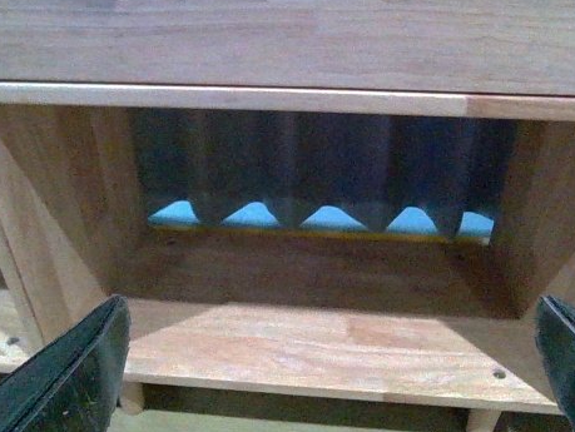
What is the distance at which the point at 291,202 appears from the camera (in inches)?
31.65

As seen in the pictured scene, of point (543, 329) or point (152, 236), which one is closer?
point (543, 329)

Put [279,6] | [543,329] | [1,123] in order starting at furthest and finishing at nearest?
[1,123]
[279,6]
[543,329]

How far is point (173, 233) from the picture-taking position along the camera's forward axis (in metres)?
0.836

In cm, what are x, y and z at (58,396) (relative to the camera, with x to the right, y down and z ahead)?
(-3.5, 2.7, 7.5)

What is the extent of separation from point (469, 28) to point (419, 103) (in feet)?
0.199

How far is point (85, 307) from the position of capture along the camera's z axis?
0.609 m

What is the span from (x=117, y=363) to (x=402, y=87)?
0.318 metres

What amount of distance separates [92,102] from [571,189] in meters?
0.460

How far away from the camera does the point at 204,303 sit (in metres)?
0.686

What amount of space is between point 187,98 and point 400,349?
0.412 m

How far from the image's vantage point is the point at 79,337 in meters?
0.085

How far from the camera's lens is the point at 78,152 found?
561 mm

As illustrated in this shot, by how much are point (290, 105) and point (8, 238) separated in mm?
311

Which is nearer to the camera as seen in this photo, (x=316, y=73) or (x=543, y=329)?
(x=543, y=329)

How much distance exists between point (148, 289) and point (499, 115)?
20.53 inches

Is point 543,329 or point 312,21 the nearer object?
point 543,329

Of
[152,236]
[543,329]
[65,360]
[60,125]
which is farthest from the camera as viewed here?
[152,236]

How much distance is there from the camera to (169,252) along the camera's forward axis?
79.1cm

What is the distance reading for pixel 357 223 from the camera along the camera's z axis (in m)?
0.841

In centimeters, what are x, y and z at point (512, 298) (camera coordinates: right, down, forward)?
(30.4, 11.2, 67.3)

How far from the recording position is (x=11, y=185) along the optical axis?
0.461 m

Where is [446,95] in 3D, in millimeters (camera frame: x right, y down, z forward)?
(116, -88, 362)
